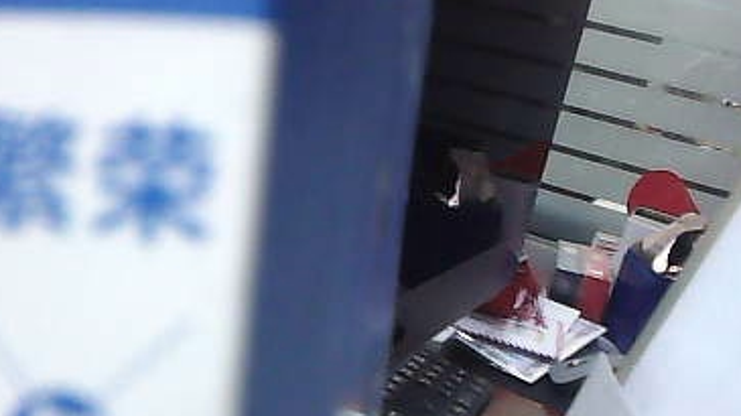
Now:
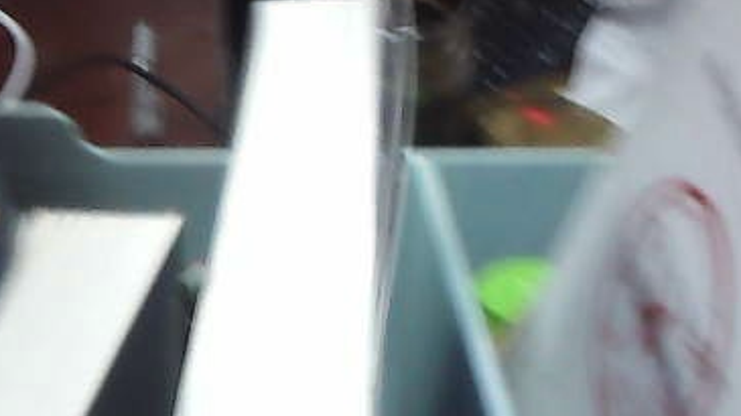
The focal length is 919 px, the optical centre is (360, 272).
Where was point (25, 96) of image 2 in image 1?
out of view
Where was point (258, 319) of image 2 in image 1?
out of view
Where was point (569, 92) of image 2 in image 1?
out of view
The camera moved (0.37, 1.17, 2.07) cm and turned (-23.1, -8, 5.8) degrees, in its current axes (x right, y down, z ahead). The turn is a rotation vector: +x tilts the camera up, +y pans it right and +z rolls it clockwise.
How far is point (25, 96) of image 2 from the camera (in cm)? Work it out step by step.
Same point in image 1: out of view, so can't triangulate
Depth by eye: about 56.0 cm
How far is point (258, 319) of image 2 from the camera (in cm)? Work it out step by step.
Same point in image 1: out of view, so can't triangulate
Depth by eye: about 8.9 cm
